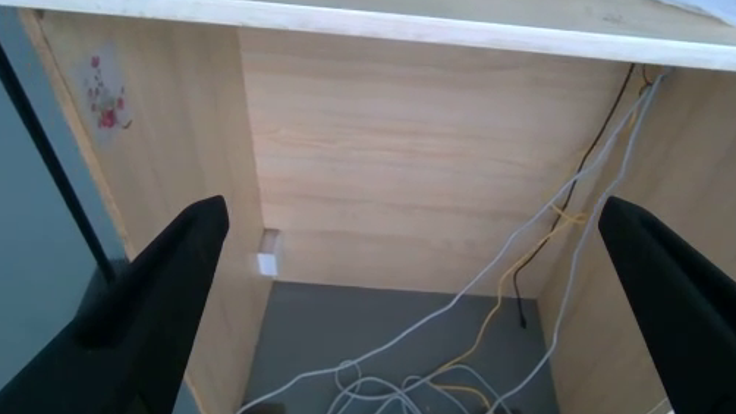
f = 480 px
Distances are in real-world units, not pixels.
the spot at column 546, row 203 to the spot at column 566, row 310 dist ... 26.0 centimeters
which nearer the spot at column 440, row 128 vs the spot at column 439, row 6 ... The spot at column 439, row 6
estimated depth of the spot at column 613, row 116 ... 92.1 centimeters
the spot at column 566, row 310 observed depth ... 111.7 centimeters
front-most of the spot at column 449, row 292, the spot at column 546, row 203 ... The spot at column 546, row 203
depth reading for the spot at column 400, row 179 ... 106.6 centimeters
direct distance the spot at column 439, row 6–the spot at column 440, row 128 ... 65.2 centimeters
